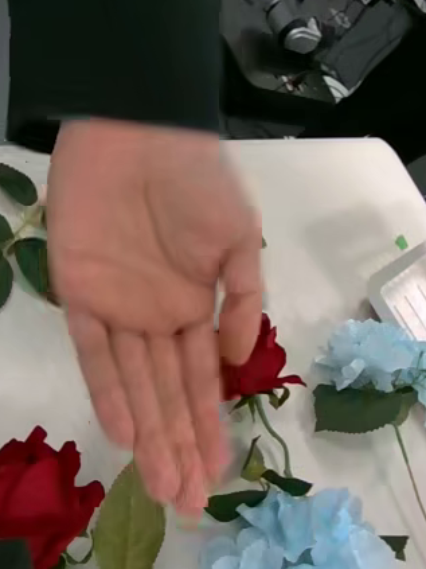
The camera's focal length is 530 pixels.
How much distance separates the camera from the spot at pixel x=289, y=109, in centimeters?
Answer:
227.1 centimeters
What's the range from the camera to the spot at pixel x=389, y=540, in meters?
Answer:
0.449 meters
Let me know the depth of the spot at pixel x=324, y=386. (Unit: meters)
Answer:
0.557 meters
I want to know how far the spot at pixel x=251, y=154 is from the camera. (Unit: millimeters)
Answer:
699 millimeters
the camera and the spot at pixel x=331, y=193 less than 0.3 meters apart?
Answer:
nope
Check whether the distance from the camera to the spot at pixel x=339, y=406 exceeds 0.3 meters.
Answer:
yep
